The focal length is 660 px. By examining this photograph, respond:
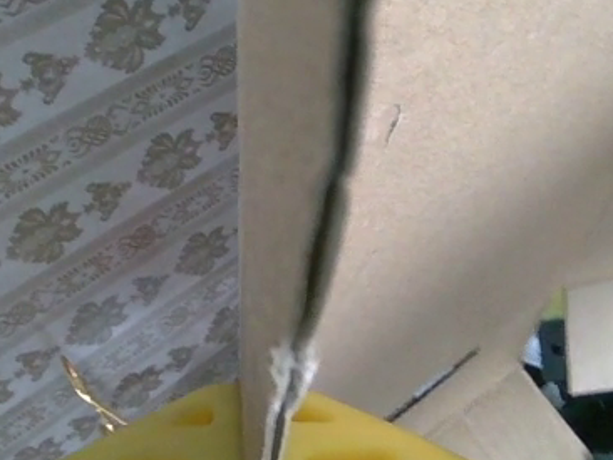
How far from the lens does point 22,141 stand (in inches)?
19.81

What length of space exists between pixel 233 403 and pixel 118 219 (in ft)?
1.846

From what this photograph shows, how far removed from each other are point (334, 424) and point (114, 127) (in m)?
0.514

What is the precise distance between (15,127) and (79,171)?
76 millimetres

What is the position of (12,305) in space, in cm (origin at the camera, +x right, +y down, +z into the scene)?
(-27.2, 7.0, 59.0)

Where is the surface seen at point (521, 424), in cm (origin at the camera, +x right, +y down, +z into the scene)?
(9.5, 8.6, 30.9)

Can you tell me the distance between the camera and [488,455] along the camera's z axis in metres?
0.296

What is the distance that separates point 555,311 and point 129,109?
384 millimetres

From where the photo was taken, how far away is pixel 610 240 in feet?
0.931

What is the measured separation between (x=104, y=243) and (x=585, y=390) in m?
0.447

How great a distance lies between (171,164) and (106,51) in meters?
0.144

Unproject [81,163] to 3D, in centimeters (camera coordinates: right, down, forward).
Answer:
(-19.6, -5.8, 55.1)

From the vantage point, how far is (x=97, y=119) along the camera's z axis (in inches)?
21.14

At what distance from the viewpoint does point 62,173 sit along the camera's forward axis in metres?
0.544

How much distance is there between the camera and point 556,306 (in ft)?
1.038

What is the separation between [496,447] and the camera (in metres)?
0.299

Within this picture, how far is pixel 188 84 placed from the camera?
0.578 metres

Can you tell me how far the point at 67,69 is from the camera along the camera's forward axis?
493mm
